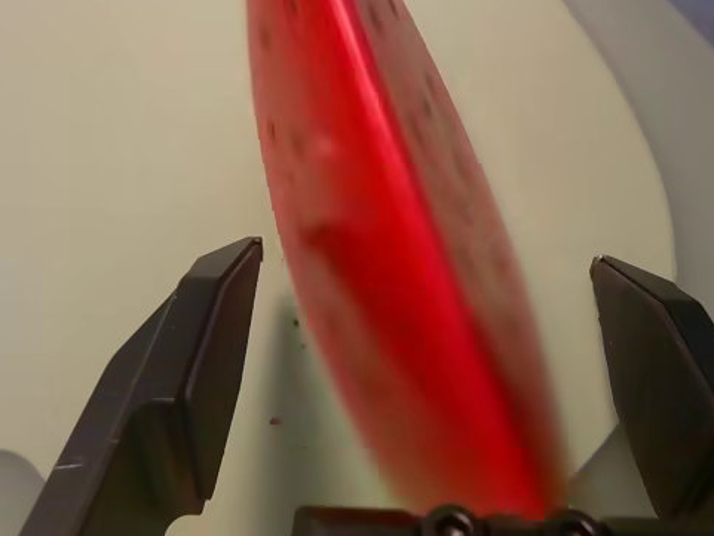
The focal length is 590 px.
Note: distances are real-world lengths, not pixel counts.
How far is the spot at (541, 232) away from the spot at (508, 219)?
0.009 m
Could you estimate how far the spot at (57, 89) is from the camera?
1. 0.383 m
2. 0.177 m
2
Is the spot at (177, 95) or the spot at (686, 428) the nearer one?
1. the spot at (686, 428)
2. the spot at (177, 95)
1
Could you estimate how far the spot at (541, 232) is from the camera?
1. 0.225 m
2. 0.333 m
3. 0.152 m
3
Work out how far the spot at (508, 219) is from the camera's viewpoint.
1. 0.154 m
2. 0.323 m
1
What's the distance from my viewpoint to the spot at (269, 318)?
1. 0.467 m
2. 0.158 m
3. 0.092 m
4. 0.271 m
2
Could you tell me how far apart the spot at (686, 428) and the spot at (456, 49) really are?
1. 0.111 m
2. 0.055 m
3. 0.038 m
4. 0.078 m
1
